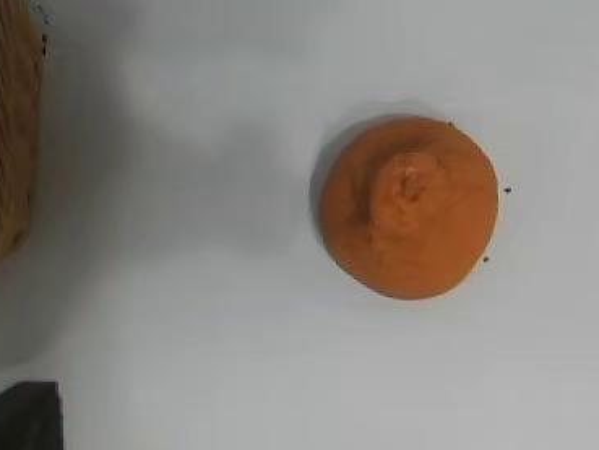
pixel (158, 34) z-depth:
0.460 m.
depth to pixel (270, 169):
0.438 m.
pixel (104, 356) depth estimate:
0.436 m.
